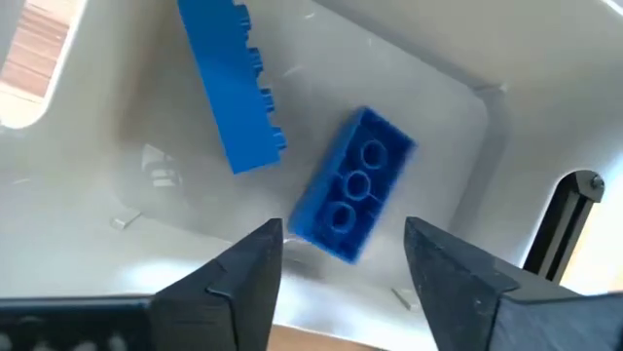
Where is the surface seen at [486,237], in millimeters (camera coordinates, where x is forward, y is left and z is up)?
(167, -90, -32)

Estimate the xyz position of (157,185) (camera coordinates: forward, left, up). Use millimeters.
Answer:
(147, 75, -4)

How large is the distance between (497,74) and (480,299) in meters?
0.134

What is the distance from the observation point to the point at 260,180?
159 mm

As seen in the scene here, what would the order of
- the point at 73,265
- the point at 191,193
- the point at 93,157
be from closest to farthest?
the point at 73,265
the point at 93,157
the point at 191,193

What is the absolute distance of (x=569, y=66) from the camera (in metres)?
0.127

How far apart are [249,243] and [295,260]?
89 millimetres

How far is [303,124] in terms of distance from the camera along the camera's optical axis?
160 mm

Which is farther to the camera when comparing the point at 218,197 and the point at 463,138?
the point at 463,138

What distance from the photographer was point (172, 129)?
14.6cm

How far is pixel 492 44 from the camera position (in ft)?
0.447

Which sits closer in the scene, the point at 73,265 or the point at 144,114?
the point at 73,265

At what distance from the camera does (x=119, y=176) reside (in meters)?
0.142

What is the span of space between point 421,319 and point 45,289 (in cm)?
15.1

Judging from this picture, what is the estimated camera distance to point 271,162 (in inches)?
4.92

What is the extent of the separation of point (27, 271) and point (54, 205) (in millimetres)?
26

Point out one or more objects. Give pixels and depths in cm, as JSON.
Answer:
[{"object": "grey plastic bin", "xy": [467, 136], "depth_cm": 18.1}]

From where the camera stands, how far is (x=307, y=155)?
0.536 ft
